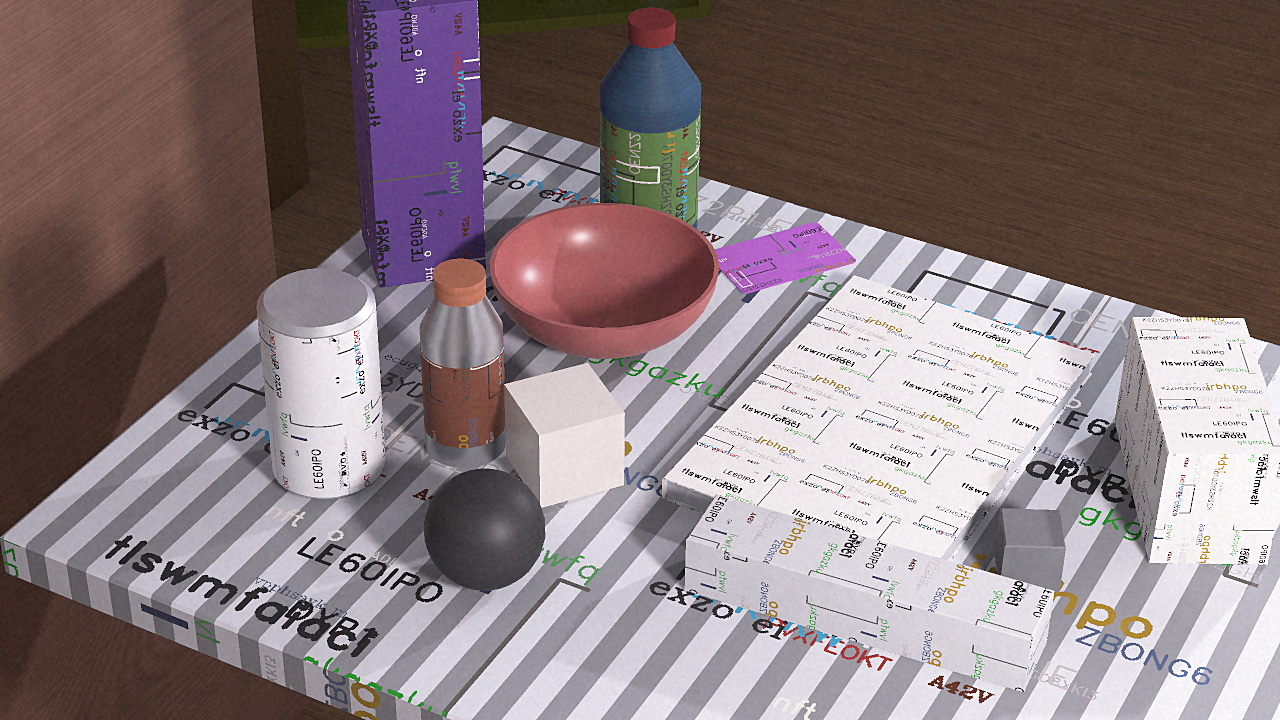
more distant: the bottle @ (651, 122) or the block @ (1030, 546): bottle
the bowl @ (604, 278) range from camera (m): 1.60
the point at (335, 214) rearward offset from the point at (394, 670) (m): 1.62
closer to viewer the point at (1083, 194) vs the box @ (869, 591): box @ (869, 591)
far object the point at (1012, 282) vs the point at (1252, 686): point at (1012, 282)
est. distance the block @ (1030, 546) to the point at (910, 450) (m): 0.12
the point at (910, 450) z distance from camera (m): 1.44
